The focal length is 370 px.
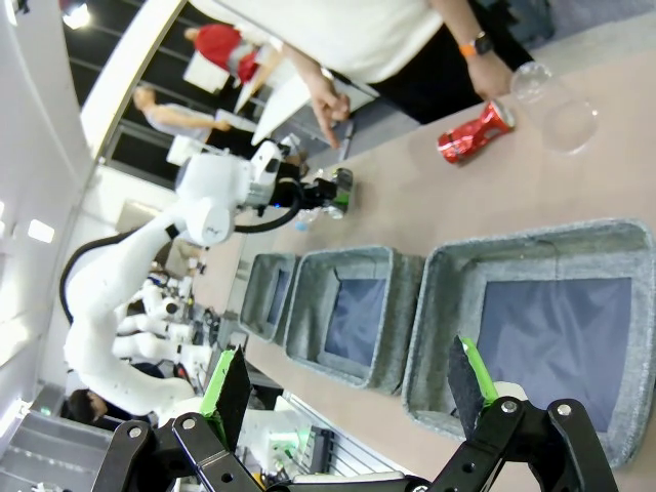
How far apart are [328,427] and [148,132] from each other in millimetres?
6078

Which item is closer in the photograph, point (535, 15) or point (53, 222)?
point (535, 15)

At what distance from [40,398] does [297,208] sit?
17.215ft

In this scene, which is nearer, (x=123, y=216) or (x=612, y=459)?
(x=612, y=459)

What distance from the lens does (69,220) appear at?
473.8 cm

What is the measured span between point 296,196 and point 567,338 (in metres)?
0.555

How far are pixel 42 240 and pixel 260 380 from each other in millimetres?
3525

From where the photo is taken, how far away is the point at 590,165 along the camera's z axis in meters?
0.372

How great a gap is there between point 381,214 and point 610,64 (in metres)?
0.507

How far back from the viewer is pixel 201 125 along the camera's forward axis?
3.030m

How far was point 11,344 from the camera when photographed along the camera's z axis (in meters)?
2.992

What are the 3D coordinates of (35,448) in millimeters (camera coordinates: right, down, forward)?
(-3054, 2042, 2670)

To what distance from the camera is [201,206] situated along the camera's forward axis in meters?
0.668

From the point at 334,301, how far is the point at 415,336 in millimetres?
338

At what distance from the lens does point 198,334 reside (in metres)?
2.220

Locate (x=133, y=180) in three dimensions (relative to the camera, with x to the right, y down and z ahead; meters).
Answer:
(-3.180, -1.206, 5.568)

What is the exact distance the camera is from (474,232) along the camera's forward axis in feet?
1.709

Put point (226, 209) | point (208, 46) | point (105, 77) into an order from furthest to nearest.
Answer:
1. point (105, 77)
2. point (208, 46)
3. point (226, 209)

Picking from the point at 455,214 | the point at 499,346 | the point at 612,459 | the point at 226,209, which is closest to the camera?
the point at 612,459

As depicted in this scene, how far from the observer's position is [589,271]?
13.30 inches

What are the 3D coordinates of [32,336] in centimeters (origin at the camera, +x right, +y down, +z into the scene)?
(-390.8, 110.0, 380.5)

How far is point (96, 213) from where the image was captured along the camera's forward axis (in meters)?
5.261

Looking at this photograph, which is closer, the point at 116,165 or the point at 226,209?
the point at 226,209
